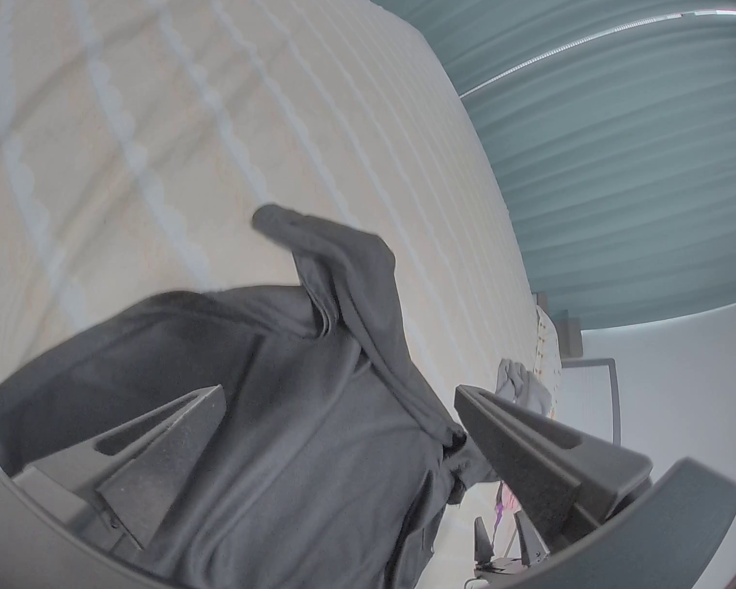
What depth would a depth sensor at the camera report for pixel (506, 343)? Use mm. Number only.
671
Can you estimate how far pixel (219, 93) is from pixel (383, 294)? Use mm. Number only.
220
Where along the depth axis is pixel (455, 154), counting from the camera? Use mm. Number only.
575
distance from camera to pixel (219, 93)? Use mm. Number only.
147
